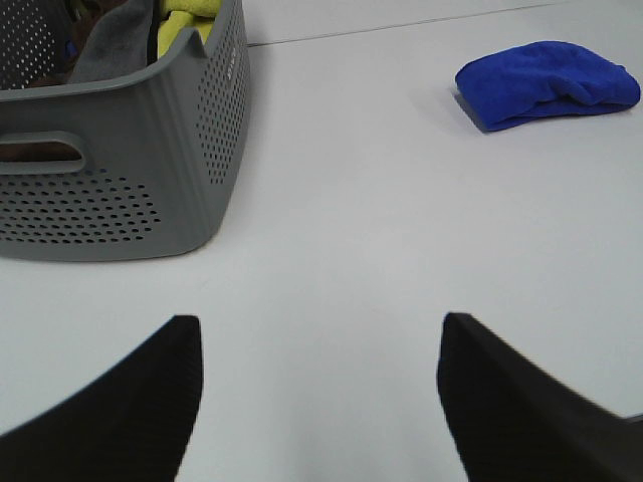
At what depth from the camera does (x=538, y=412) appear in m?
0.077

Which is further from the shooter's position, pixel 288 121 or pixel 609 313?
pixel 288 121

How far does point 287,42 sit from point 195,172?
1.231 ft

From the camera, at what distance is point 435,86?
618 mm

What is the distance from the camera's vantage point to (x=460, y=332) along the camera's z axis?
10.5 cm

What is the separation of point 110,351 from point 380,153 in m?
0.326

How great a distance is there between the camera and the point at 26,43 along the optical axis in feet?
1.818

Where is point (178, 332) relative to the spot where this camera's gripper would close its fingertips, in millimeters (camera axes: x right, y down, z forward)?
(-29, -8, -17)

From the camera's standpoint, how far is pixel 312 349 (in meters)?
0.390

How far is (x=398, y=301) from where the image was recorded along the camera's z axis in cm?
41.6

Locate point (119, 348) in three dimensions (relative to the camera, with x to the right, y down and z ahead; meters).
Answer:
(-0.159, 0.103, 0.397)

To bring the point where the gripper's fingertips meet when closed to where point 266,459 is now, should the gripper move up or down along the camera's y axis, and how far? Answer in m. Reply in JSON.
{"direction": "down", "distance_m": 0.131}

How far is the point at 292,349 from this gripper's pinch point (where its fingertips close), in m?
0.280

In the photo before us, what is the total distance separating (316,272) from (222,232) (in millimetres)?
104

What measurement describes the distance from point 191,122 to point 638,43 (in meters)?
0.617

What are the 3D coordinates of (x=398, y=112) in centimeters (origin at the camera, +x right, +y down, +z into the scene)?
(9.3, -12.5, 58.6)

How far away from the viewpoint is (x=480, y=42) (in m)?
0.682

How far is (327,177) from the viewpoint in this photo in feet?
1.703

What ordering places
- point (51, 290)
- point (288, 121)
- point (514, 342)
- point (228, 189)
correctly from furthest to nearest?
point (288, 121) → point (228, 189) → point (51, 290) → point (514, 342)

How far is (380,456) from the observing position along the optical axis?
0.337 m

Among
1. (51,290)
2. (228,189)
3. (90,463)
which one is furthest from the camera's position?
(228,189)

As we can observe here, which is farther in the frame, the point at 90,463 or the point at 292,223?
the point at 292,223

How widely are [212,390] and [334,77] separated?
42.2 cm

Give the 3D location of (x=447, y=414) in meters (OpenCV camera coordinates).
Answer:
(0.029, 0.045, 0.115)

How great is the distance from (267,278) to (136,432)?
0.357 metres

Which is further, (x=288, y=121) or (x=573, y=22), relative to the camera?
(x=573, y=22)

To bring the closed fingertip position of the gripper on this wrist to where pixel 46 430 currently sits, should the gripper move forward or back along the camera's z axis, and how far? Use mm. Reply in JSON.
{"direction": "back", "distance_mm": 50}
